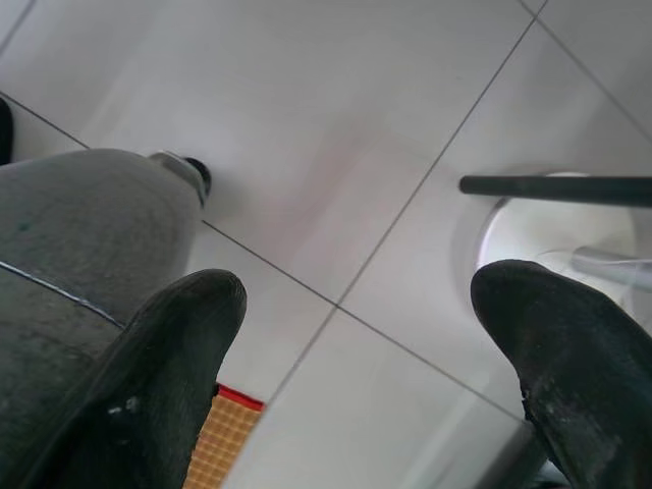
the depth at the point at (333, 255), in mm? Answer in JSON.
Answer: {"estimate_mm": 638}
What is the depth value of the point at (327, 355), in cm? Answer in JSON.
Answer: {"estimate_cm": 67}
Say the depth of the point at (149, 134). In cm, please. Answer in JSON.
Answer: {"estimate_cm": 54}
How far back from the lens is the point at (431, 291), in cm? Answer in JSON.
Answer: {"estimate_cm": 67}
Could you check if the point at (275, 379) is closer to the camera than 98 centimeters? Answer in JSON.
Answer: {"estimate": true}
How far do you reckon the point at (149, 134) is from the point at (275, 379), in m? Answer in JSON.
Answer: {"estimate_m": 0.40}
